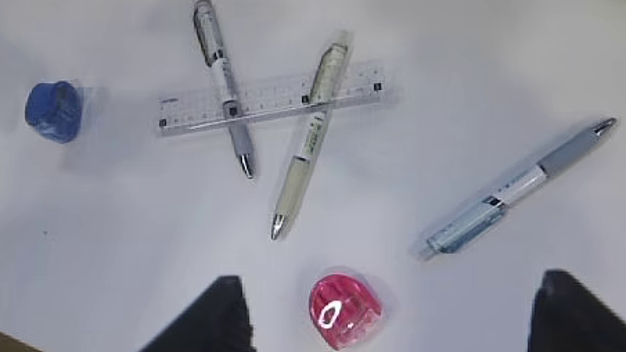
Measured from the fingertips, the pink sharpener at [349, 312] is 29 cm away.
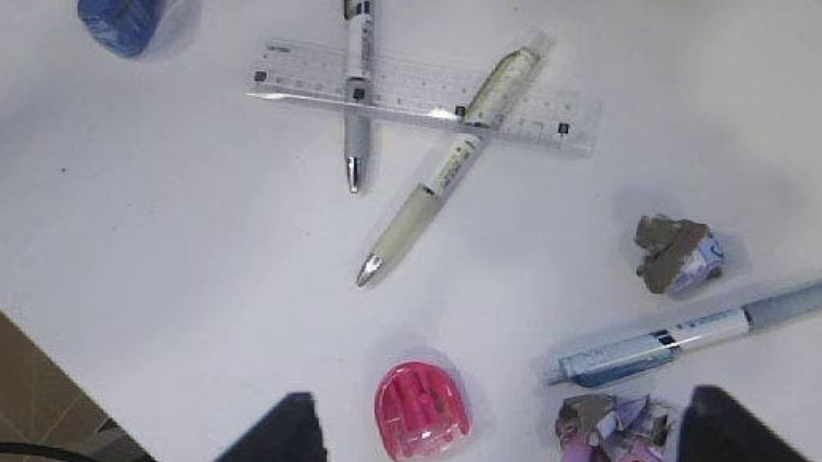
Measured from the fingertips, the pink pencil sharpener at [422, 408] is 22 cm away.
